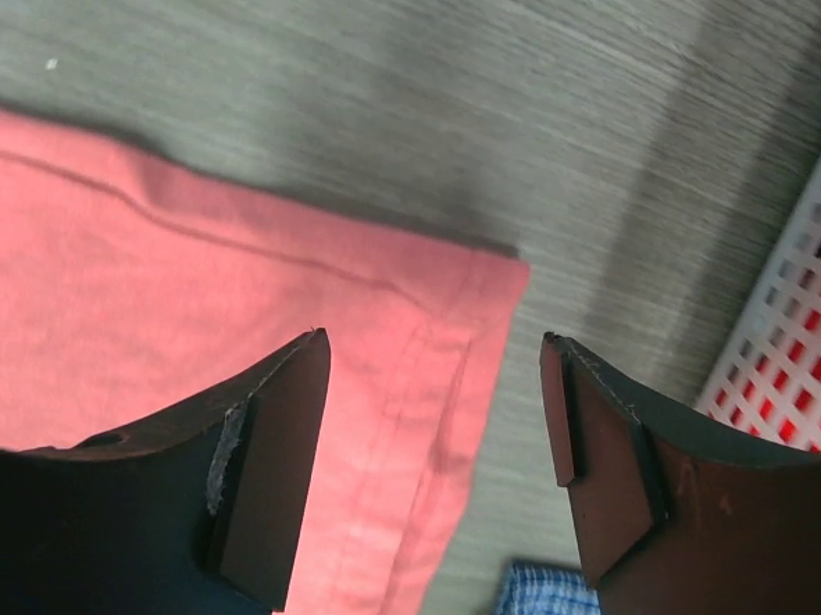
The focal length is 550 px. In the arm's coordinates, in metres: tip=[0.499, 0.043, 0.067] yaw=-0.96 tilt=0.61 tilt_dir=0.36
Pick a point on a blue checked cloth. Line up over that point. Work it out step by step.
Blue checked cloth: pixel (538, 592)
Where the gripper would land: (416, 299)
Error right in the image ~ 0.051 m
Error up in the image ~ -0.136 m
Image right, in the arm's axes = (cos(yaw), sin(yaw)) = (cos(-0.96), sin(-0.96)) = (0.574, -0.819)
Image up, in the arm's axes = (-sin(yaw), cos(yaw)) = (0.819, 0.574)
Move = error right * image right + error up * image up = 0.051 * (0.574, -0.819) + (-0.136) * (0.819, 0.574) = (-0.082, -0.120) m
Goal = tip + move = (0.499, 0.043) + (-0.082, -0.120) = (0.417, -0.077) m
Distance to move = sqrt((-0.082)**2 + (-0.120)**2) = 0.145 m
Lined up to begin with (within 0.02 m)? 0.145 >= 0.02, so no
